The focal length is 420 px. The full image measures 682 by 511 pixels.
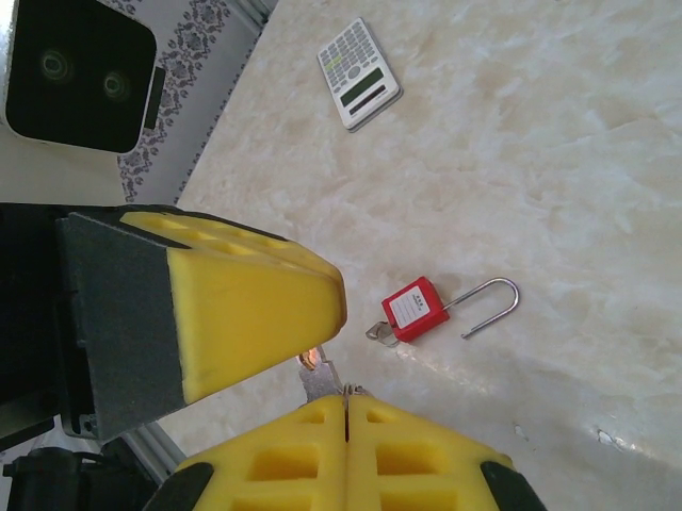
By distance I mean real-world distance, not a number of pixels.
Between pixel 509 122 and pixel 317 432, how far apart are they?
1.256 feet

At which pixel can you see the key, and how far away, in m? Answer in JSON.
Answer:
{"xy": [322, 375], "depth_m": 0.110}

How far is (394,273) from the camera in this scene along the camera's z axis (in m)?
0.400

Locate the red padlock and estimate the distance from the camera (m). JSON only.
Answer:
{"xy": [416, 309], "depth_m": 0.350}

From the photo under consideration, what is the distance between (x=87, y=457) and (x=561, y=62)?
65.6cm

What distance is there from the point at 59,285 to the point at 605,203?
0.342m

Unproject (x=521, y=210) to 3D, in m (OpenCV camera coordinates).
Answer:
(0.150, -0.041, 0.347)

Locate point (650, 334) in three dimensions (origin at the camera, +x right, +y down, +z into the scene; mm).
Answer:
(199, 48, 267)

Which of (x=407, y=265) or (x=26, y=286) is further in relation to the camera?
(x=407, y=265)

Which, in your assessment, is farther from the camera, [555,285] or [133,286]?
[555,285]

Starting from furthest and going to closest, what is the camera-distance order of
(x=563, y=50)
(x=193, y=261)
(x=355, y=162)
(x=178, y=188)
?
(x=178, y=188) > (x=355, y=162) > (x=563, y=50) > (x=193, y=261)

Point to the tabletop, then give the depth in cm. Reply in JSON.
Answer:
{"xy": [554, 139], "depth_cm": 35.2}

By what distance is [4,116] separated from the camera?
0.109 meters

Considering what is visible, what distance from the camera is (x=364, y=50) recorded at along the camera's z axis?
526mm

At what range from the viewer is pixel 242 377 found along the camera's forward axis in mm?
93

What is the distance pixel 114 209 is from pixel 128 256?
4.3 centimetres

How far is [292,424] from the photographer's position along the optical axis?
7.7 cm

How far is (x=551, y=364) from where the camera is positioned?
29.4cm

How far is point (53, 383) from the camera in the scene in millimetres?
117

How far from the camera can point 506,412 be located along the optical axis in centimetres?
30.0
